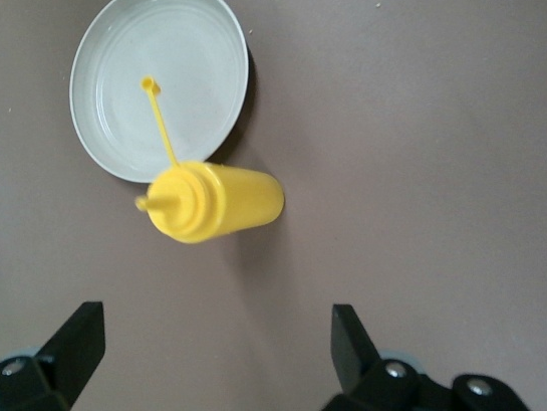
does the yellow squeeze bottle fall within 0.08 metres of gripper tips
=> yes
